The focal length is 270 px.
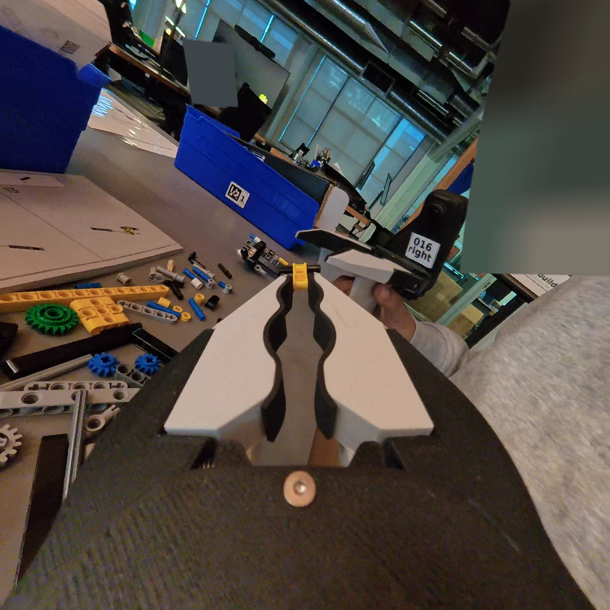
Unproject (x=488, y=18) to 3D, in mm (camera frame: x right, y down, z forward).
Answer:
(2007, -3139, 2949)

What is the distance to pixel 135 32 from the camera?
3.951 metres

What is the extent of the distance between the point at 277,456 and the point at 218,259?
0.756 ft

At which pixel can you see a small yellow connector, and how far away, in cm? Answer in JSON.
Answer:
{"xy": [299, 275], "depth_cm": 13.9}

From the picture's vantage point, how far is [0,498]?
0.096 m

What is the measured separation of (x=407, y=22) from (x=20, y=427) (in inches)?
200.44

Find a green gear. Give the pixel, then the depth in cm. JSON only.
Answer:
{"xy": [52, 318], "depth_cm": 14.7}

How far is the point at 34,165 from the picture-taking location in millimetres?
237

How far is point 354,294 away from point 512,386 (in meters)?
0.160

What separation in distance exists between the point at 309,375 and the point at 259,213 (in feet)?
1.139

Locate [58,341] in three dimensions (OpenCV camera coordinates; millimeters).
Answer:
(-134, 19, 147)

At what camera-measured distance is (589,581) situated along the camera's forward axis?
0.435 feet

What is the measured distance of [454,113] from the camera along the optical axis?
14.866ft

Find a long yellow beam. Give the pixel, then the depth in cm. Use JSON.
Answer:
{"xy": [75, 295], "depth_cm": 16.6}

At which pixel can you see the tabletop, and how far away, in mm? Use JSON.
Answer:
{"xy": [190, 204], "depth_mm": 407}

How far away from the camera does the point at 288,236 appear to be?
19.72 inches

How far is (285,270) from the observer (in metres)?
0.252

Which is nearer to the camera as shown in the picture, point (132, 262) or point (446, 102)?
point (132, 262)

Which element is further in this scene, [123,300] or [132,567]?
[123,300]

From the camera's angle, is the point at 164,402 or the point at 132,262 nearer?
the point at 164,402

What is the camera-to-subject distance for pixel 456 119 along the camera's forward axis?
14.963 ft
